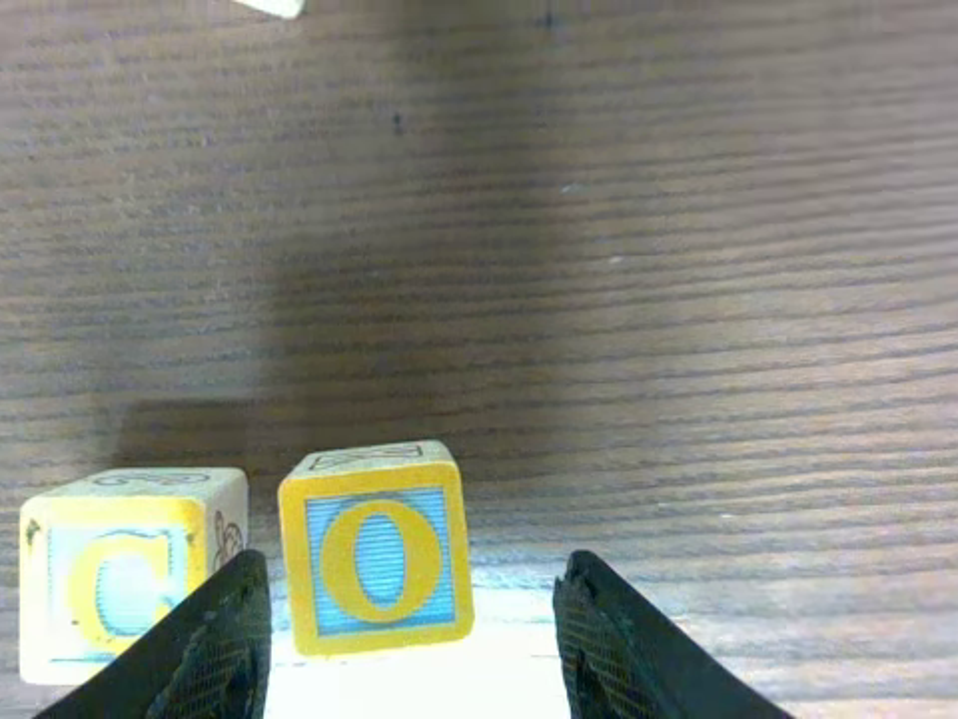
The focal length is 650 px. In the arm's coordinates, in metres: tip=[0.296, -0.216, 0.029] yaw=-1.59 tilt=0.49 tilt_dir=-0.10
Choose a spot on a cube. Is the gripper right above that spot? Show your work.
Cube: at (130, 532)
Spot straight below the gripper: (400, 574)
Error right in the image ≈ -0.042 m
Error up in the image ≈ 0.006 m
Image right, in the arm's axes = (cos(yaw), sin(yaw)) = (cos(-1.59), sin(-1.59)) = (-0.019, -1.000)
Image up, in the arm's axes = (-sin(yaw), cos(yaw)) = (1.000, -0.019)
Move = error right × image right + error up × image up = -0.042 × (-0.019, -1.000) + 0.006 × (1.000, -0.019) = (0.007, 0.042) m
Target = tip + move = (0.296, -0.216) + (0.007, 0.042) = (0.303, -0.174) m
Distance to move = √(0.007² + 0.042²) = 0.043 m
Lined up (within 0.02 m)? 0.043 ≥ 0.02, so no
